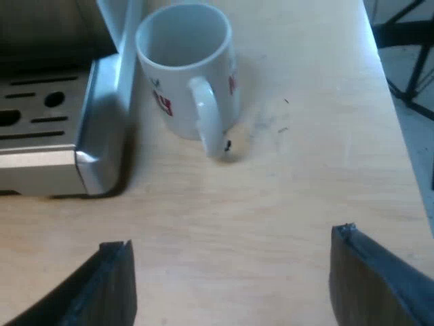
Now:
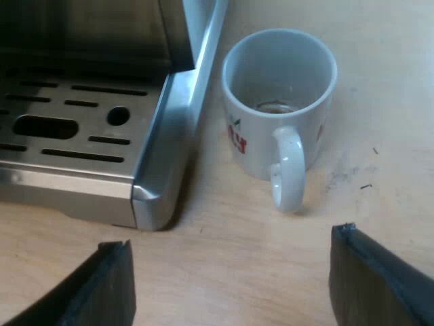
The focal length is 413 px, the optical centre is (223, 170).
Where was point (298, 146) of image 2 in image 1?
[209, 92]
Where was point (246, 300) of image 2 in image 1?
[193, 237]
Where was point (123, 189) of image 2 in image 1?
[67, 156]
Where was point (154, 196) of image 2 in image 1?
[96, 159]
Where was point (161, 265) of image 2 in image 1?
[115, 224]
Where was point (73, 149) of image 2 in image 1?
[18, 132]
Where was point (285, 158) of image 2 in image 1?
[201, 104]
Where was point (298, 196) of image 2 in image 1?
[220, 136]
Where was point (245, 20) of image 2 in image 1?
hidden
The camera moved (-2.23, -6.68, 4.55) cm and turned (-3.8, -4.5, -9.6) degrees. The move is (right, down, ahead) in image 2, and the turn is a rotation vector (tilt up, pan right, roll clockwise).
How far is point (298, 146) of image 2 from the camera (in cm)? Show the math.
In image 1: (209, 92)
Lens distortion: small
Without the rotation = (209, 92) rotated by (3.8, 4.5, 9.6) degrees = (257, 65)
Parallax in y = 65 - 146 = -81 px
Pixels from centre = 65 - 170 = -105 px
Depth = (focal length · move down - pixels from centre · move ahead) / parallax = (413 · (-6.68) - (-105) · 4.55) / (-81) = (-2758.84 - (-477.75)) / (-81) = -2281.09 / (-81) = 28.2 cm
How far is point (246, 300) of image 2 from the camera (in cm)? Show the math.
In image 1: (193, 237)
Lens distortion: small
Without the rotation = (193, 237) rotated by (3.8, 4.5, 9.6) degrees = (217, 206)
Parallax in y = 206 - 300 = -94 px
Pixels from centre = 206 - 170 = 36 px
Depth = (focal length · move down - pixels from centre · move ahead) / parallax = (413 · (-6.68) - 36 · 4.55) / (-94) = (-2758.84 - 163.8) / (-94) = -2922.64 / (-94) = 31.1 cm
